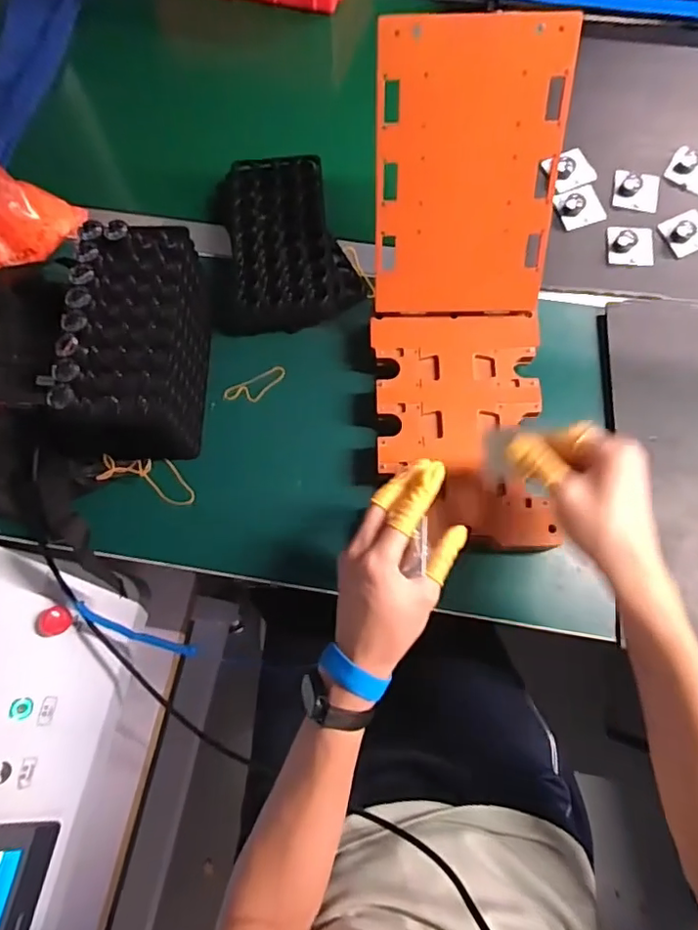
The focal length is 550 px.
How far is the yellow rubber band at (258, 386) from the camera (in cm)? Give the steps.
Edge pixels: (223, 400), (286, 371)
Actual size ≈ 7.4 cm
Apparent size = √((286 - 223)² + (400 - 371)²) = 69 px
Depth = focal length · actual size / apparent size = 550 · 7.4 / 69 = 59.0 cm
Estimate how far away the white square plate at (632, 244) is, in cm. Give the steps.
Edge pixels: (606, 246), (653, 246)
Actual size ≈ 5.3 cm
Apparent size = 653 - 606 = 47 px
Depth = focal length · actual size / apparent size = 550 · 5.3 / 47 = 62.0 cm
